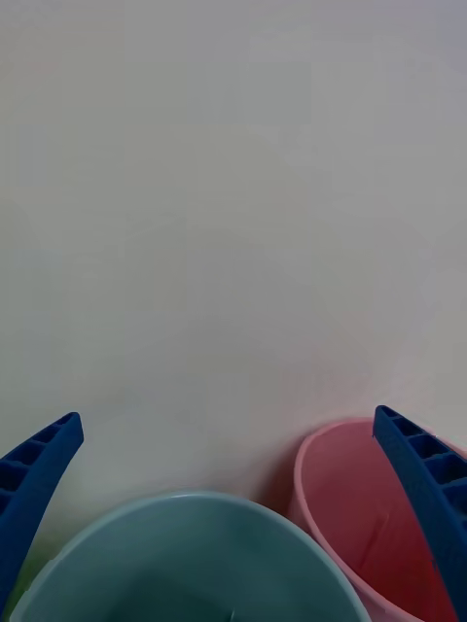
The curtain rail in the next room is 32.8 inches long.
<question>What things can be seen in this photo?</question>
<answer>A teal round container, a pink round container and two blue gripper fingers are in view.</answer>
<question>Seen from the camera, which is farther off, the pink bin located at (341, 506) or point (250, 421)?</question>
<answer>The pink bin located at (341, 506).</answer>
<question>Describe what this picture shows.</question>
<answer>Two blue gripper fingers reach in from the sides near a teal and a pink open-topped container, with a plain pale surface behind them.</answer>
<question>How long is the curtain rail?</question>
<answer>32.8 inches</answer>
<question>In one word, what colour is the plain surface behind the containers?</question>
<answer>White</answer>
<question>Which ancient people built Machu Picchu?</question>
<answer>The Inca</answer>
